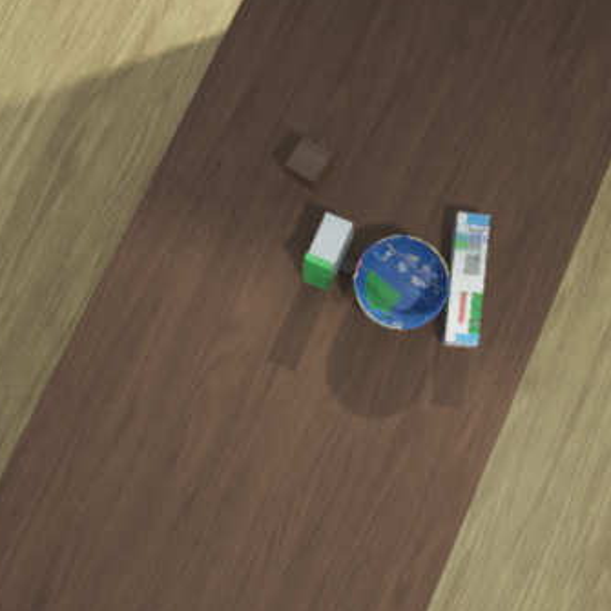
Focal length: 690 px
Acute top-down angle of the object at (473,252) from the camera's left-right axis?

About 83°

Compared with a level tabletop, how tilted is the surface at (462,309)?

About 0°

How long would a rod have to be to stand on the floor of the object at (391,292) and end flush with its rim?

About 68mm

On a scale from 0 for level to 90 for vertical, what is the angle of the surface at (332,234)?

About 1°

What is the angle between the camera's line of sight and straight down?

About 10°

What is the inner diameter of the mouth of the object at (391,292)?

About 140mm

